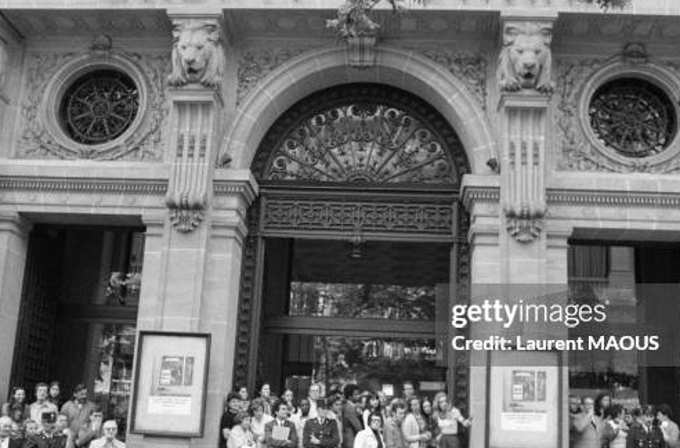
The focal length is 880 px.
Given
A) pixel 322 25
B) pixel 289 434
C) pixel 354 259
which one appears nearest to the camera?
pixel 289 434

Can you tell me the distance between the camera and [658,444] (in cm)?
1348

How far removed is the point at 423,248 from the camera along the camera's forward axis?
1810 cm

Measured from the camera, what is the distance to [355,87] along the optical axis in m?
16.6

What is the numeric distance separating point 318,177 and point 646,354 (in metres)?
7.67

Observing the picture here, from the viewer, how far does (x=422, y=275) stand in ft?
61.1

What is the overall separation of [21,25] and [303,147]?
5.55 metres

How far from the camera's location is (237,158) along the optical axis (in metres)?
15.6

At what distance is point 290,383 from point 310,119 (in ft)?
19.4

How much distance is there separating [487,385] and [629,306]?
6.35m

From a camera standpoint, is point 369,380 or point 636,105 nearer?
point 636,105

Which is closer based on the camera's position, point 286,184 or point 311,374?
point 286,184

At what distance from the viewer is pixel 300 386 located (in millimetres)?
18978

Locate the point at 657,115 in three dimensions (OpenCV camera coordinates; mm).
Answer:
(5692, -1947, 15677)

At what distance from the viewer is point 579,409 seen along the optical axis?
13786 mm

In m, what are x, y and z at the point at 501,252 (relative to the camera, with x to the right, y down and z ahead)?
(2.66, 0.47, 14.49)

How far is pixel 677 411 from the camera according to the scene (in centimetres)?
1717

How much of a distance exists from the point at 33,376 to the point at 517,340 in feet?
30.6

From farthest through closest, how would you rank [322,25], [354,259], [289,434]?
[354,259], [322,25], [289,434]

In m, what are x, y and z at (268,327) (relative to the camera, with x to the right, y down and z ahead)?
(-1.32, 1.91, 16.36)

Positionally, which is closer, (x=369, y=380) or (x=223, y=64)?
(x=223, y=64)

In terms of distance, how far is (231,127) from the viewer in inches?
617

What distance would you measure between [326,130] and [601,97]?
5.08m
